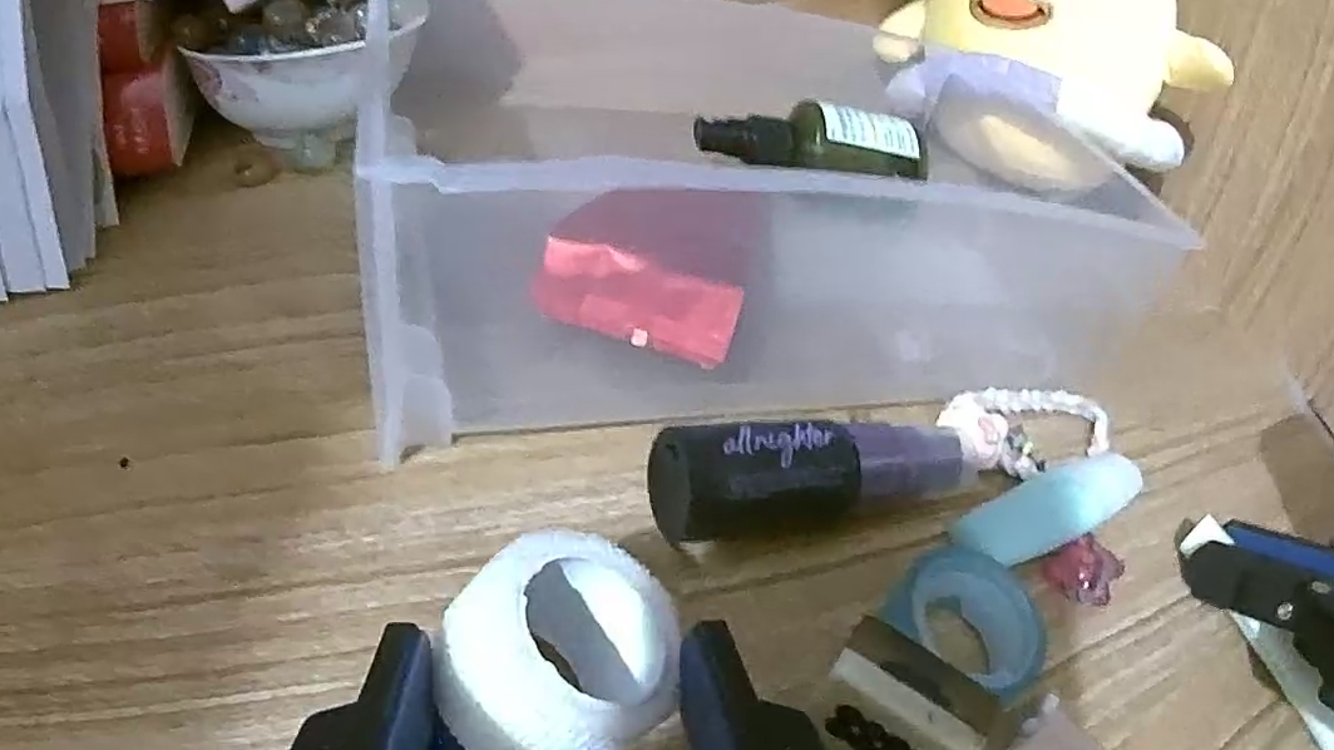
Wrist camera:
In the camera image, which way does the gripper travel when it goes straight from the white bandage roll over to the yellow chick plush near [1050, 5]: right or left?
Right.
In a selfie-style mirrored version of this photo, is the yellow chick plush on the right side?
No.
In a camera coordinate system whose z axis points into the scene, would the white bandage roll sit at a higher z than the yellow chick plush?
No.
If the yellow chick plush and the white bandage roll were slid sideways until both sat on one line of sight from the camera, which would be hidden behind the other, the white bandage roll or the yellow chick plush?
The yellow chick plush.
